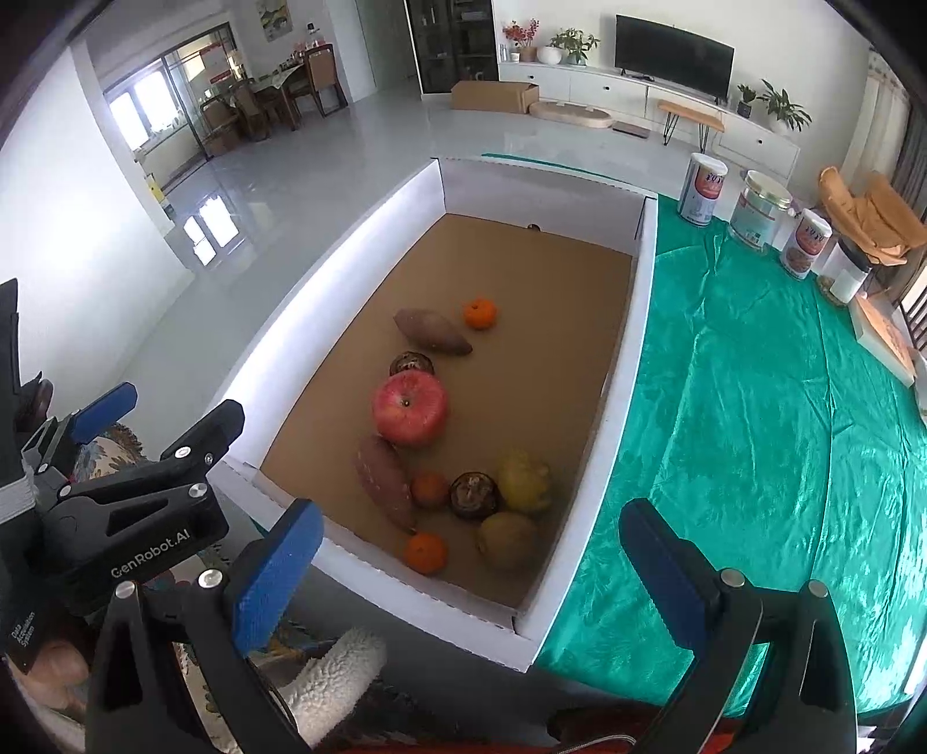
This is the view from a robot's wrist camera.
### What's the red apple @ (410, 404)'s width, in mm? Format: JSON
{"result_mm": 64}

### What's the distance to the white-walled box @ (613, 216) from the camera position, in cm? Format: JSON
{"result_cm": 38.0}

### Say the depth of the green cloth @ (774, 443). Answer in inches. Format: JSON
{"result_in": 11.3}

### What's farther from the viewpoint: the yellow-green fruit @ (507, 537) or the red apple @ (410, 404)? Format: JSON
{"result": "red apple"}

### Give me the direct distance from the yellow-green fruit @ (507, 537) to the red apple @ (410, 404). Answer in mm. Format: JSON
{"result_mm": 131}

